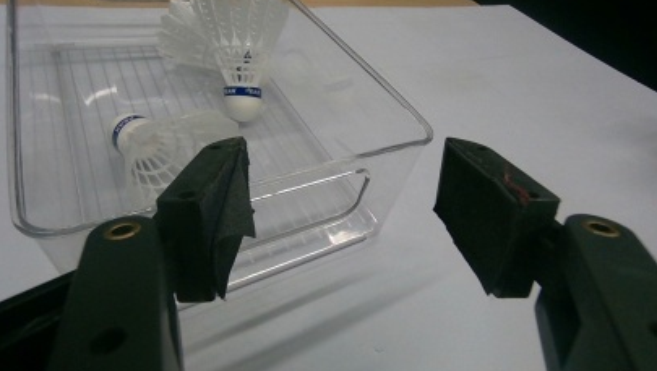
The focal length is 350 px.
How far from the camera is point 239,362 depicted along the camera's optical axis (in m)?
0.15

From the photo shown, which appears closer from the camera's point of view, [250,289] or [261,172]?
[250,289]

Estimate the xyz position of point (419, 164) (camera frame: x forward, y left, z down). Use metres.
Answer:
(0.274, -0.070, -0.016)

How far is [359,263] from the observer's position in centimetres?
20.1

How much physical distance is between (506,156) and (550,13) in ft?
2.13

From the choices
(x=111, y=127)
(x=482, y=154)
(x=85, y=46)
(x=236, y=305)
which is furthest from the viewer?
(x=85, y=46)

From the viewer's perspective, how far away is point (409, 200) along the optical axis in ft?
0.80

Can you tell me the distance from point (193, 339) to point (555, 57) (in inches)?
22.53

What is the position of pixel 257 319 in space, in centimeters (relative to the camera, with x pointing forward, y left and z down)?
(16.6, 3.4, 6.4)

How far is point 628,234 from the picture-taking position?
0.230 ft

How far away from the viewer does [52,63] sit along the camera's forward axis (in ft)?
0.87

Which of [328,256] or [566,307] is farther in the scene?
[328,256]

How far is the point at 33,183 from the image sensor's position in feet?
0.36

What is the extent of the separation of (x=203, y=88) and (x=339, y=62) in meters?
0.12

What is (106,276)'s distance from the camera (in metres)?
0.06

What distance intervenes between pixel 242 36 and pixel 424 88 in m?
0.20

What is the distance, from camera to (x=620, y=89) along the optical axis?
0.47m

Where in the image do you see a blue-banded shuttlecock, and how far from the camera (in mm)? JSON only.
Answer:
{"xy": [231, 47], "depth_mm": 247}
